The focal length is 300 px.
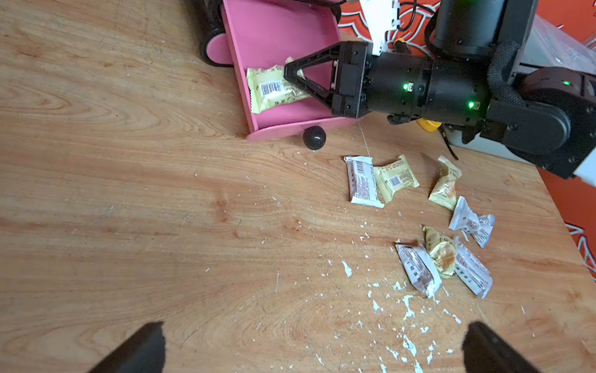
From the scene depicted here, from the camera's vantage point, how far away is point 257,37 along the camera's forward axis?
1.213 feet

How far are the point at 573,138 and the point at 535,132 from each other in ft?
0.077

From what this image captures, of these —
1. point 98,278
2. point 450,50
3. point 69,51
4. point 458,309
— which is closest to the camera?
point 450,50

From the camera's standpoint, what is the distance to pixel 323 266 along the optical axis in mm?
356

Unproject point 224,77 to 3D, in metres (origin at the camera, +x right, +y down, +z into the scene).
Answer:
(-0.102, -0.145, 0.419)

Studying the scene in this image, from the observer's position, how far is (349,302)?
0.350m

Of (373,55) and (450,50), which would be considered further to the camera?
(373,55)

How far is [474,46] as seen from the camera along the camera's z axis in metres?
0.223

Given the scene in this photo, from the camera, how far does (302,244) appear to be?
357 millimetres

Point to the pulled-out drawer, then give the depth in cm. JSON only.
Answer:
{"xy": [276, 31], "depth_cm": 38.5}

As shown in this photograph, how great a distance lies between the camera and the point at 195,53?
41.5 centimetres

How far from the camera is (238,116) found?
39.9 centimetres

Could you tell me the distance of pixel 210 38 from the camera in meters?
0.375

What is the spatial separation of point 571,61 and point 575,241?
418mm

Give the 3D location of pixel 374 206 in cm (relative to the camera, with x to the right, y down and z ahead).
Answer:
(11.1, 2.5, 42.8)

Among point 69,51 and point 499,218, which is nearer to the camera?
point 69,51

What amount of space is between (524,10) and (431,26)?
0.078m

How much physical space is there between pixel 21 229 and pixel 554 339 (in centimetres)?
69.4
